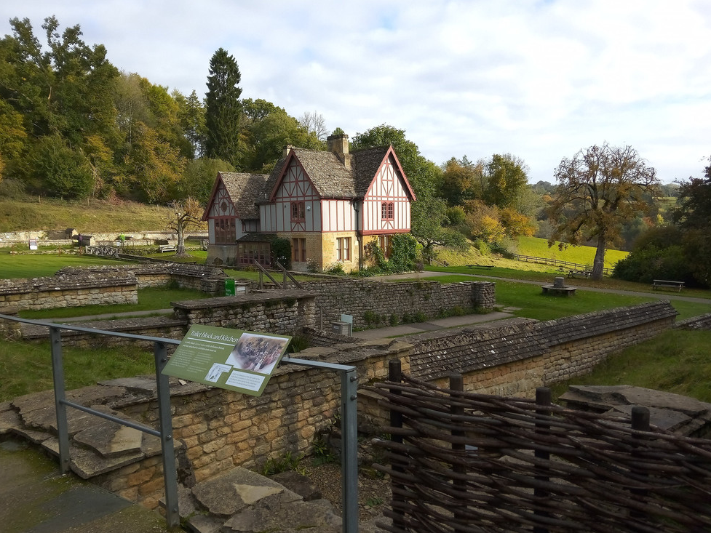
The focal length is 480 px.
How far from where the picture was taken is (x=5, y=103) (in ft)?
171

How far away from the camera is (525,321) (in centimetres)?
1737

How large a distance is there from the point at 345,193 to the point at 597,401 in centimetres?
2657

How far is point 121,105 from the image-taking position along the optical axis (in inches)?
2630

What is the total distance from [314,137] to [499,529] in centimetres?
6203

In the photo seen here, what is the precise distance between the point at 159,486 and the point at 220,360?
7.67ft

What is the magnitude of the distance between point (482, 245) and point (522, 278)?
19.2 meters

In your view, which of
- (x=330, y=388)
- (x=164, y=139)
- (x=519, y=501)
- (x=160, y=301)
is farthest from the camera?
(x=164, y=139)

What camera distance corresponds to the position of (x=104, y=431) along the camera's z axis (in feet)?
15.6

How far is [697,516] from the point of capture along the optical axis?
2.20 metres

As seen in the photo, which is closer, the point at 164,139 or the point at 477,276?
the point at 477,276

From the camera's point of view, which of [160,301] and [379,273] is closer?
[160,301]

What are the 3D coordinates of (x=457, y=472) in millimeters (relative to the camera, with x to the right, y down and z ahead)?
(589, 1192, 2742)

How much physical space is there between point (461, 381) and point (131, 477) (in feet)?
11.0

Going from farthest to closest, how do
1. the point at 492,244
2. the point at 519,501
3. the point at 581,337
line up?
the point at 492,244
the point at 581,337
the point at 519,501

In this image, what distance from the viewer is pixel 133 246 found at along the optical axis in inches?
1650

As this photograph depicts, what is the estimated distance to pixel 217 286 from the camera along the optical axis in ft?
61.3

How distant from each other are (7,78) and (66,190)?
47.0 ft

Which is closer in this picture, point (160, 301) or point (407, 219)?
point (160, 301)

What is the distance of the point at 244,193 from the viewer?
3679 cm

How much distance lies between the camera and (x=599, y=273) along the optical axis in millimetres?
34648

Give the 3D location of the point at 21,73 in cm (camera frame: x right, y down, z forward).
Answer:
(-3916, -2268, 5521)

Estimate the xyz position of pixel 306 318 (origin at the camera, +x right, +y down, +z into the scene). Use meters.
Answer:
(-1.64, 1.74, 15.88)
